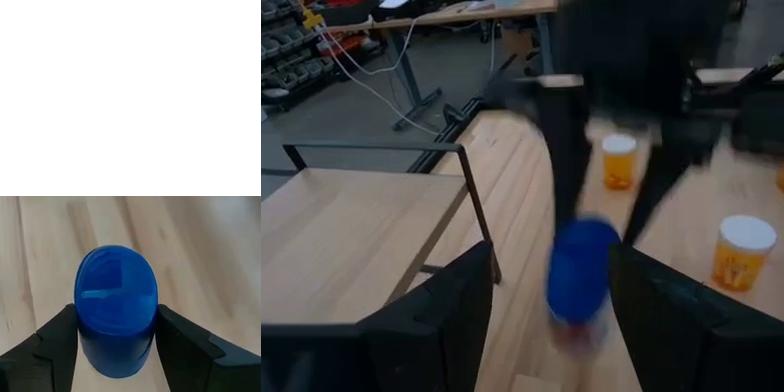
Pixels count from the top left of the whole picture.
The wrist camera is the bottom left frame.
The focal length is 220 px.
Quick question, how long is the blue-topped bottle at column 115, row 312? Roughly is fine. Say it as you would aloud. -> Six centimetres
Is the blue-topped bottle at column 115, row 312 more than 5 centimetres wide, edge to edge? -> No
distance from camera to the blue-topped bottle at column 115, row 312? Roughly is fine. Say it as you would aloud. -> Nine centimetres
